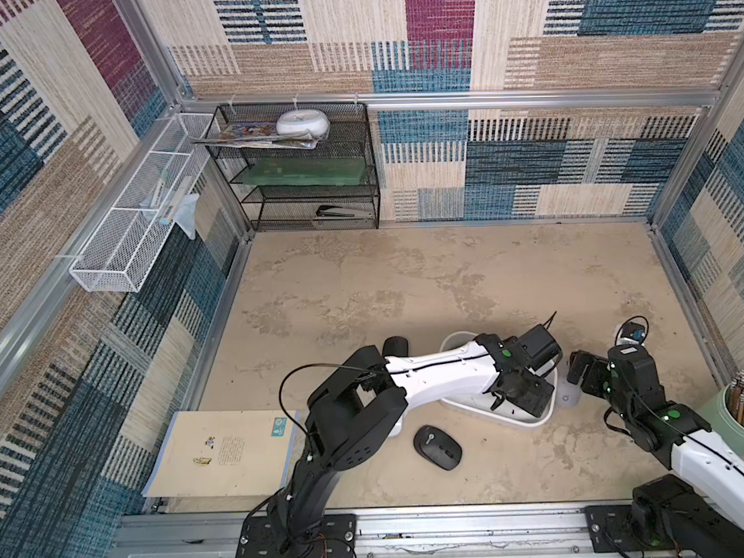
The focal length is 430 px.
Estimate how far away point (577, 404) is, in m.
0.900
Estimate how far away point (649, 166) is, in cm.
113.3
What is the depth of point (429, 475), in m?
0.814
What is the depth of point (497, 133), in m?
1.054
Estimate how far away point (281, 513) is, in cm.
63.6
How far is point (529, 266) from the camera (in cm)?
113.3
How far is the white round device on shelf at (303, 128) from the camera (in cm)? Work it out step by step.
Endpoints: (277, 128), (329, 128)
Actual span: about 10.8 cm
Apparent span = 329 - 277 = 52 px
Distance = focal length * actual span / apparent span = 430 * 10.8 / 52 = 89.3 cm
